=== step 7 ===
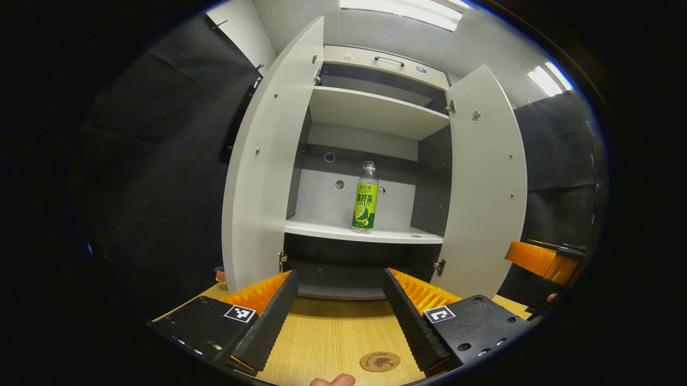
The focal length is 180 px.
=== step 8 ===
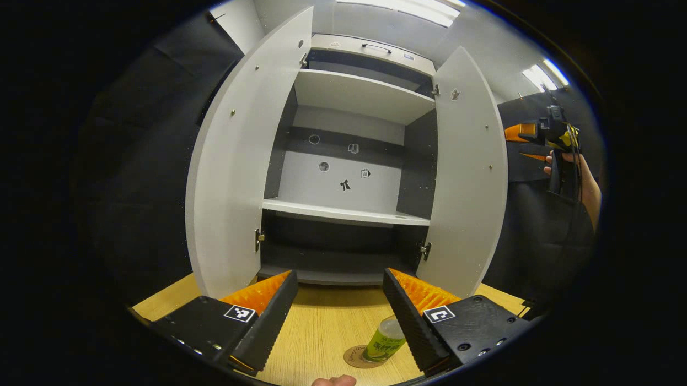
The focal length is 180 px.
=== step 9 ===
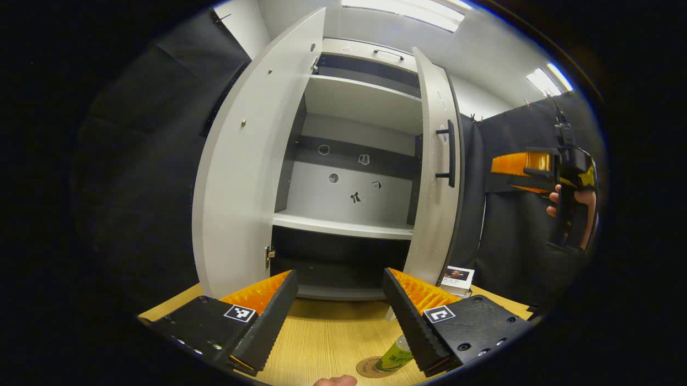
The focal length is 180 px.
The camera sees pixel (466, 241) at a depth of 100 cm.
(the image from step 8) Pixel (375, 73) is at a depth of 52 cm.
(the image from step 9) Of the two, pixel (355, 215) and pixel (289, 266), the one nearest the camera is pixel (289, 266).
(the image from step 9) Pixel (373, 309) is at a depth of 50 cm.
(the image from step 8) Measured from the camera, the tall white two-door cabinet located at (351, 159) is 68 cm away.
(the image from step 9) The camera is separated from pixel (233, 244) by 16 cm.
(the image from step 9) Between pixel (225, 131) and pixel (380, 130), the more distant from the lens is pixel (380, 130).
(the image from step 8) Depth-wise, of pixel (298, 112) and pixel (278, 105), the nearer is pixel (278, 105).
